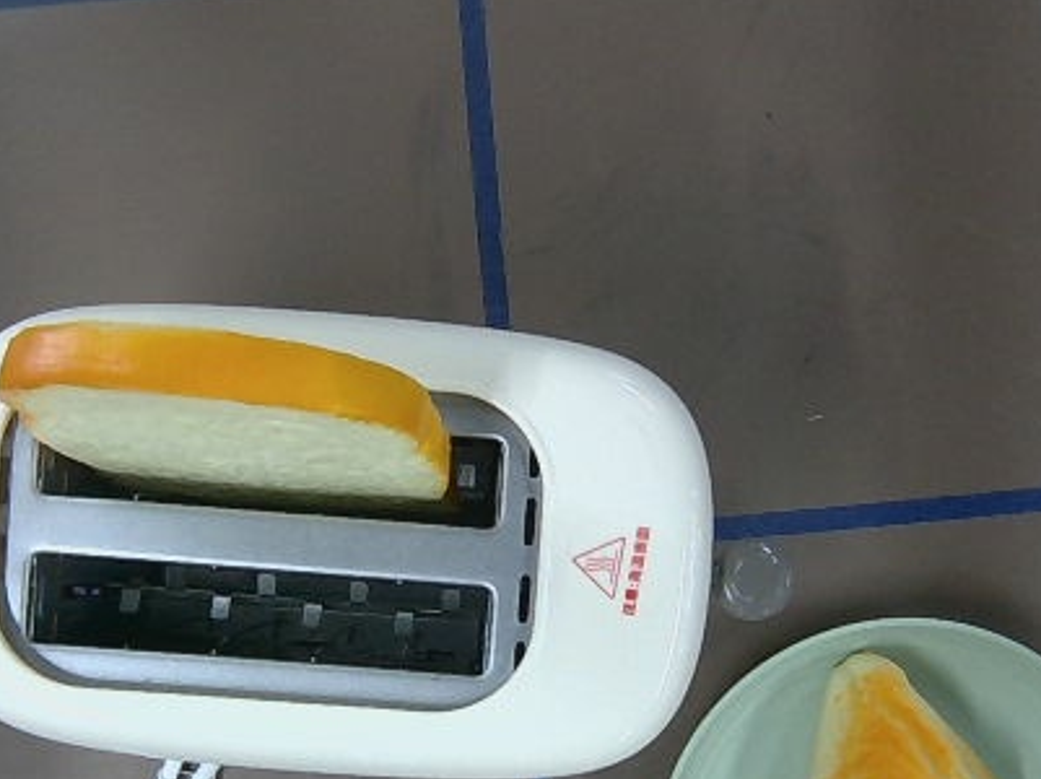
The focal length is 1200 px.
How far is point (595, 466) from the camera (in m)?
0.333
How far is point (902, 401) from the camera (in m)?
0.495
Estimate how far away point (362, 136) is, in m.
0.483
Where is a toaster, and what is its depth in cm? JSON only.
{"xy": [504, 629], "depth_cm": 33.8}
